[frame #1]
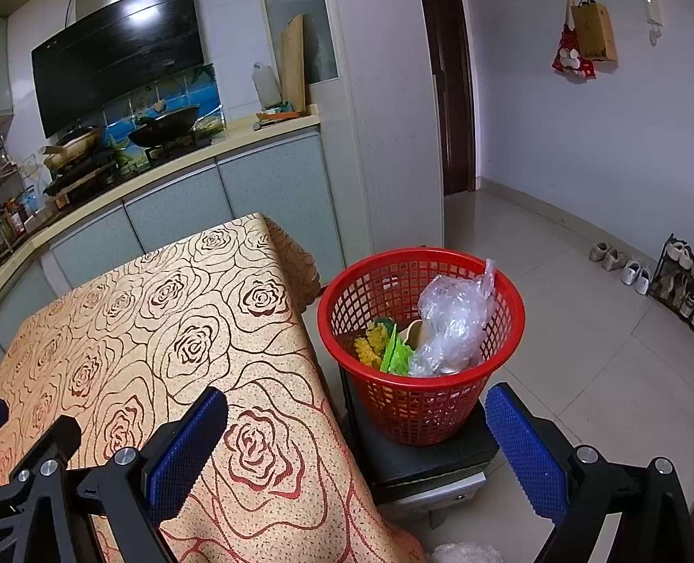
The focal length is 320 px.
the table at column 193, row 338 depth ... 12in
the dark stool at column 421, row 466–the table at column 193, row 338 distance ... 12in
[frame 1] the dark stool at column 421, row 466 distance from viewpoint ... 13in
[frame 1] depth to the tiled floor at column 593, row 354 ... 36in
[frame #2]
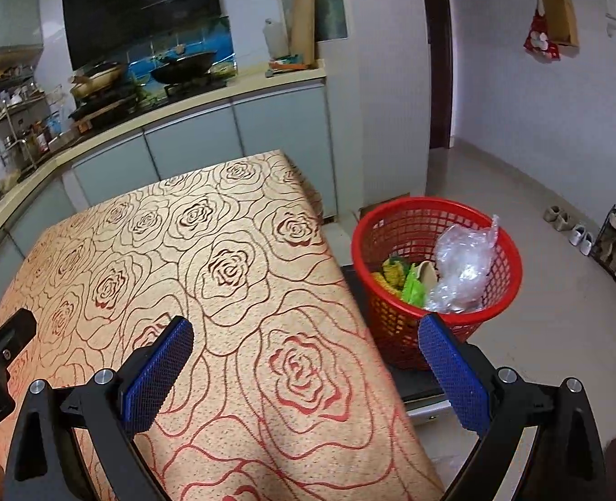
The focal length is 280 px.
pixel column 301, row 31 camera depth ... 35in
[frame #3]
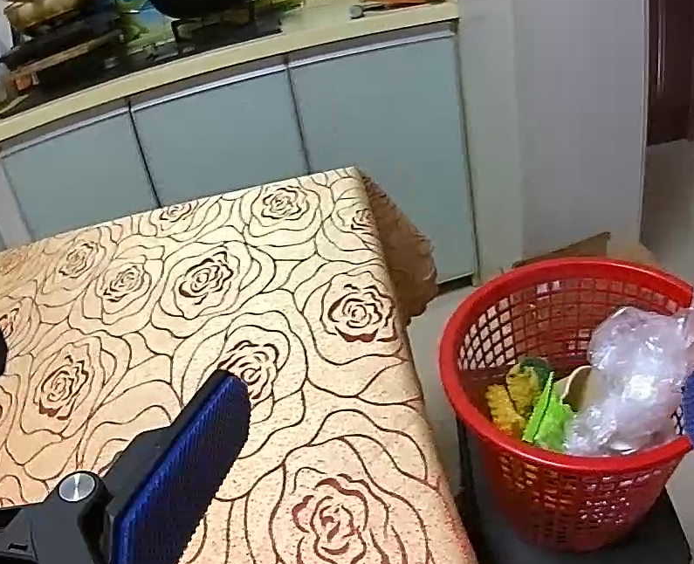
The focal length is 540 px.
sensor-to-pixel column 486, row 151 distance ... 45in
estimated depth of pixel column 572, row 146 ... 39in
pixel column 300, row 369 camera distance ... 14in
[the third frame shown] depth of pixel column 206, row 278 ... 19in
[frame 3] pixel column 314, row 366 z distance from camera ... 14in
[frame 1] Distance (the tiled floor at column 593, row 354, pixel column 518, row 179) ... 56in
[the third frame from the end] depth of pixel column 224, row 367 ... 11in
